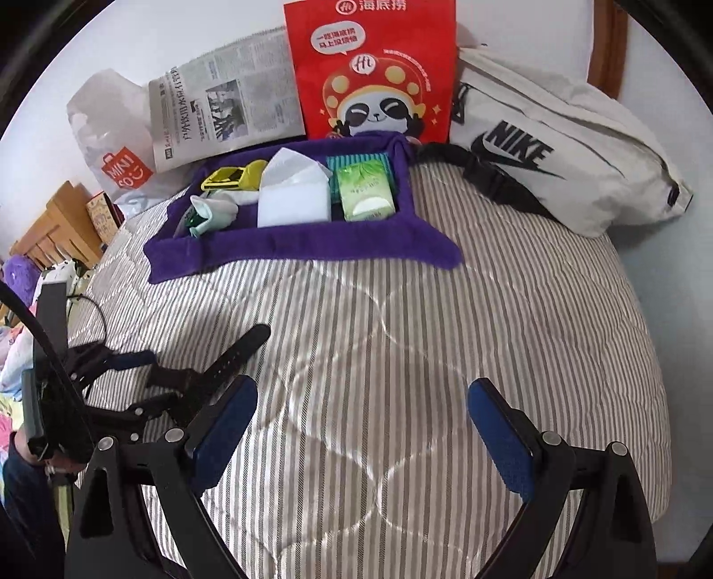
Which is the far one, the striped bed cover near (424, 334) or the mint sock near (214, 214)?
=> mint sock
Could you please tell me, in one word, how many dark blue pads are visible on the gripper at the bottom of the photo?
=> Two
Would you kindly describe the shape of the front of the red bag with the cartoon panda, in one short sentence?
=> The front of the red bag is roughly rectangular.
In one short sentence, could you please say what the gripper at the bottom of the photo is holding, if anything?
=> The gripper at the bottom of the photo is not holding anything.
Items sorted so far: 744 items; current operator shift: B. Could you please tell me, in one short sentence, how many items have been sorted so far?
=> So far, 744 items have been sorted.
